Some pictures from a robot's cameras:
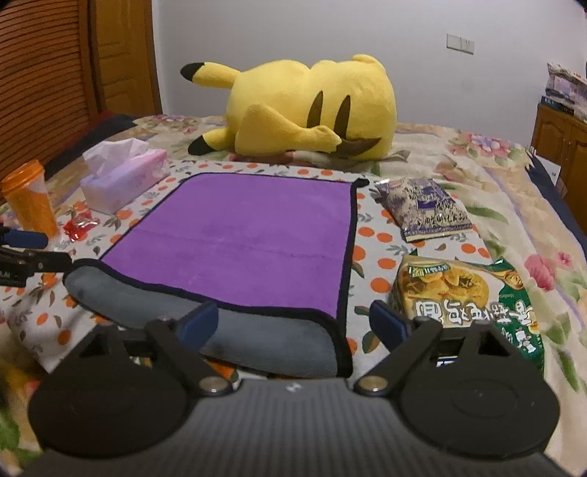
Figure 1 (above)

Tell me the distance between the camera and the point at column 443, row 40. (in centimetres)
Approx. 103.5 cm
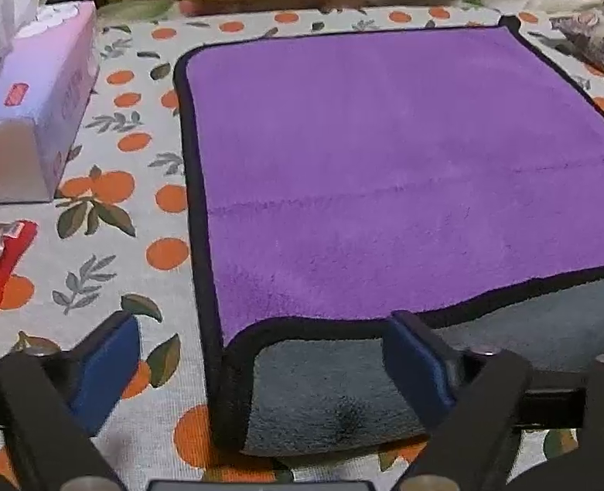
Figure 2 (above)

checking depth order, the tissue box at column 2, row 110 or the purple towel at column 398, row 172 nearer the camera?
The tissue box
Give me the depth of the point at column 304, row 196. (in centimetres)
Approx. 29.9 cm
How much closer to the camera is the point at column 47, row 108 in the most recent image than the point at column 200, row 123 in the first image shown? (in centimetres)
58.9 cm
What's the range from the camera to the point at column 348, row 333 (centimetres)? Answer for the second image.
Approx. 22.6 cm
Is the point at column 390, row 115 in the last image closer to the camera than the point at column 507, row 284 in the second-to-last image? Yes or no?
No
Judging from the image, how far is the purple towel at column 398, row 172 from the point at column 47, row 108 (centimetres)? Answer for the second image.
Approx. 19.4 cm
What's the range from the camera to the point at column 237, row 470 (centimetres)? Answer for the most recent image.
Approx. 19.8 cm
